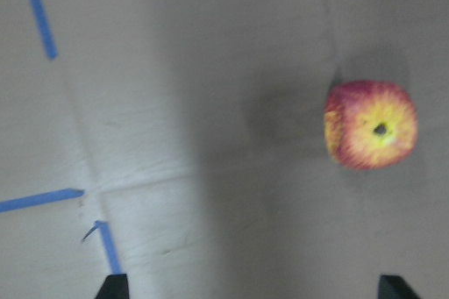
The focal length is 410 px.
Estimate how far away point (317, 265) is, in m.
0.407
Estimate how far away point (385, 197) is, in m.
0.393
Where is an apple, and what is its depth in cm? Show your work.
Position in the image: (369, 117)
Opposite edges: (370, 81), (370, 168)
Size in pixels = 168 - 81 = 87 px
Actual size ≈ 7.2 cm
Distance = focal length * actual size / size in pixels = 410 * 7.2 / 87 = 33.9 cm
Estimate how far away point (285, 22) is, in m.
0.371
